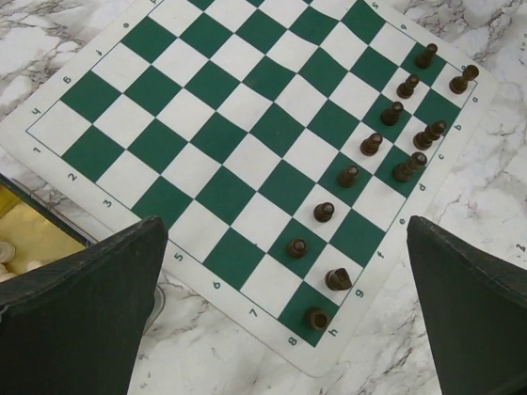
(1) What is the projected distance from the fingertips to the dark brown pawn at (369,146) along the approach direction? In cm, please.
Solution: Depth-wise, along the approach, the dark brown pawn at (369,146) lies in front of the fingers by 16.6 centimetres.
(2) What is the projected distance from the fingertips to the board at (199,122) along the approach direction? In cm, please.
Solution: Depth-wise, along the approach, the board at (199,122) lies in front of the fingers by 18.4 centimetres.
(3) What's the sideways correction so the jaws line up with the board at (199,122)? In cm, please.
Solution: The left/right gap between the gripper fingers and the board at (199,122) measures 8.3 centimetres left.
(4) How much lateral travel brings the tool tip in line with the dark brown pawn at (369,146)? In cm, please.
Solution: Measured sideways from the fingers, the position of the dark brown pawn at (369,146) is 6.5 centimetres right.
